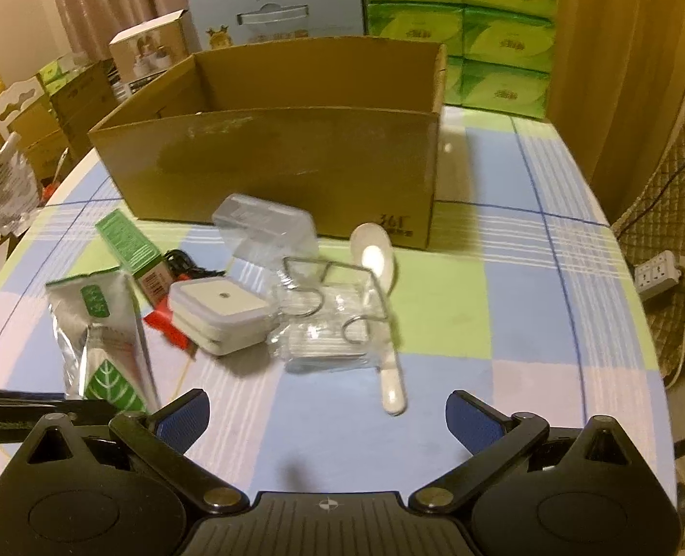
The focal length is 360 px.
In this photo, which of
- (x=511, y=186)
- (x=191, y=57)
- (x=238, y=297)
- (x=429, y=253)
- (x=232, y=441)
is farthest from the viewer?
(x=191, y=57)

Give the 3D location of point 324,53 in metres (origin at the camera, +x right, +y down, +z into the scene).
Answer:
(-0.018, -0.272, 0.377)

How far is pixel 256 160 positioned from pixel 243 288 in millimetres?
103

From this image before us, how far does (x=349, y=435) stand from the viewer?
0.214m

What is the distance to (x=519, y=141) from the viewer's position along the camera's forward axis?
1.392ft

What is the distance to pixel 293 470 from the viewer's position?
20.0 centimetres

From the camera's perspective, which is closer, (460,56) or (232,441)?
(232,441)

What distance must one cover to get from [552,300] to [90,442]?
0.313 meters

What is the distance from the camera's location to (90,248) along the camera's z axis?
0.359m

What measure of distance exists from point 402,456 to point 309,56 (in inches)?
16.93

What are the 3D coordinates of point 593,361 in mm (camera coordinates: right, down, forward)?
(197, 61, 227)

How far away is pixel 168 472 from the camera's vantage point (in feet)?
0.193

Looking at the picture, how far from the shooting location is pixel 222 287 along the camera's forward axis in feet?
0.835

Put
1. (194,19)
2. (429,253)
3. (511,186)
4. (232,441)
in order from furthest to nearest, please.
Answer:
(194,19), (511,186), (429,253), (232,441)

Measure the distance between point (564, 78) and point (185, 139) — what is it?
0.748 m

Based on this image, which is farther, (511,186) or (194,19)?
(194,19)

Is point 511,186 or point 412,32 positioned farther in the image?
point 412,32

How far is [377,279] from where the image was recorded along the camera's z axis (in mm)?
264

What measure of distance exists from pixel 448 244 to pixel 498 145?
20.9 centimetres

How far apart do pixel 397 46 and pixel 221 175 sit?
0.817ft

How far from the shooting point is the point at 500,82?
1.428 ft

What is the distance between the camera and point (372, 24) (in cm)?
42.0

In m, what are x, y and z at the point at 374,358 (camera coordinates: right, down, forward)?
(0.023, 0.055, 0.247)
